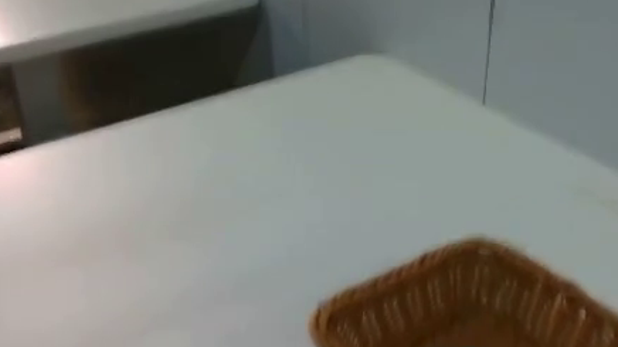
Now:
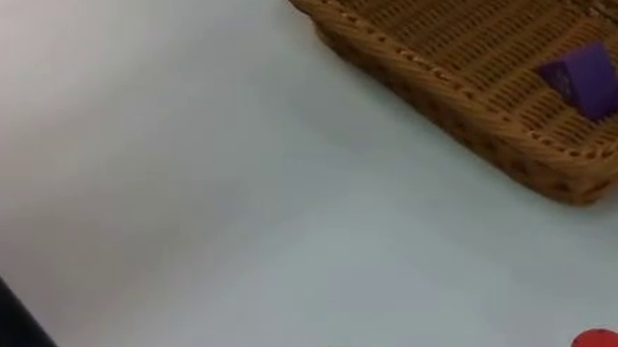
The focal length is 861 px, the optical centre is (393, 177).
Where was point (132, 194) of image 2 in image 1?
out of view
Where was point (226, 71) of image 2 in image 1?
out of view
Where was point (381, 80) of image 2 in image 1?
out of view
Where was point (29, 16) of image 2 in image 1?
out of view
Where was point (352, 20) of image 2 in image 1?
out of view
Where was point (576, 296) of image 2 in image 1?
out of view
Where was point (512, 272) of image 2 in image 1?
out of view
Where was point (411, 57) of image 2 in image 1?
out of view
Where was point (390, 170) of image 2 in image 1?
out of view
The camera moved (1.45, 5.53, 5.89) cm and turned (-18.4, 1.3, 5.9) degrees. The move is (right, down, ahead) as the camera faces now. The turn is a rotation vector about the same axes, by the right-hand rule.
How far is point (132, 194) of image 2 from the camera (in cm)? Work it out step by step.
Same point in image 1: out of view, so can't triangulate
Estimated depth ≈ 51.5 cm
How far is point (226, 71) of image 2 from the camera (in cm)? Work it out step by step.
Same point in image 1: out of view, so can't triangulate
Estimated depth ≈ 58.8 cm
